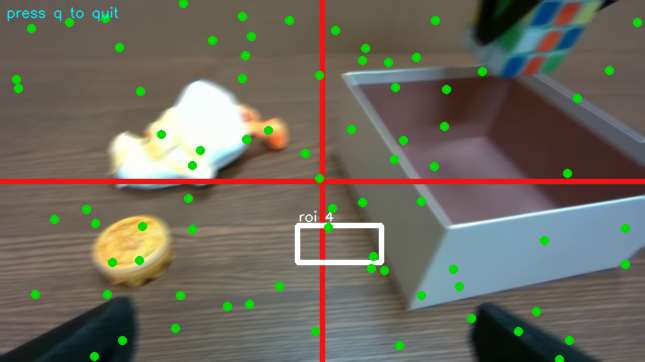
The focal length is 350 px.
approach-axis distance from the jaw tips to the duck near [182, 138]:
21.9 cm.
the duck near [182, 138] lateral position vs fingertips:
10.8 cm to the left.
